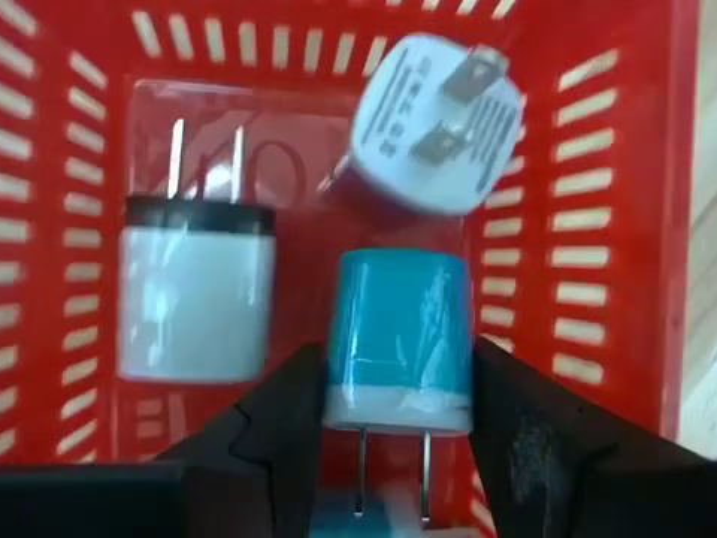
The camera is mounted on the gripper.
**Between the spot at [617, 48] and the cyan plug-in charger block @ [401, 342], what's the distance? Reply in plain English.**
Taking depth into account, the spot at [617, 48] and the cyan plug-in charger block @ [401, 342] are 6.5 centimeters apart.

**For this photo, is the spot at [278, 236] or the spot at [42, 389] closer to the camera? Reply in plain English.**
Between the spot at [42, 389] and the spot at [278, 236], the nearer to the camera turns out to be the spot at [42, 389].

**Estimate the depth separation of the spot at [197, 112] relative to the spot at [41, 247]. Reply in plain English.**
The offset in depth of the spot at [197, 112] relative to the spot at [41, 247] is 2.5 centimeters.

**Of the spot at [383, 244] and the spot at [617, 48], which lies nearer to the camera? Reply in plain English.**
Looking at the spot at [383, 244] and the spot at [617, 48], what sits nearer the lens is the spot at [617, 48].

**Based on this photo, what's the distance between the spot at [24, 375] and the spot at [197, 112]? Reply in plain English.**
The spot at [197, 112] lies at a distance from the spot at [24, 375] of about 6.8 centimeters.

